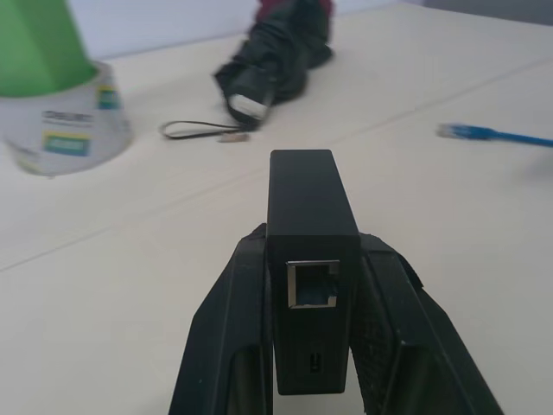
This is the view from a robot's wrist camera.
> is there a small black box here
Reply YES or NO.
YES
